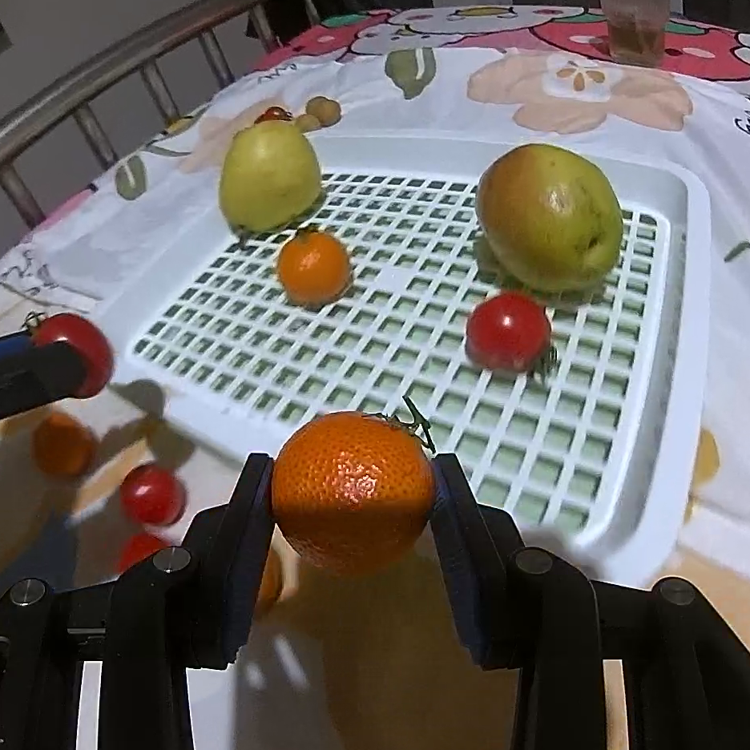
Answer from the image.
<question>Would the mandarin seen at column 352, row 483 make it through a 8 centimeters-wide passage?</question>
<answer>yes</answer>
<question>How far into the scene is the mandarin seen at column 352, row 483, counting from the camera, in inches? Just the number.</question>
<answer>3.9</answer>
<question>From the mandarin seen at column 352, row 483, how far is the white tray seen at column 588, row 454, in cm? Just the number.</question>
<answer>11.2</answer>
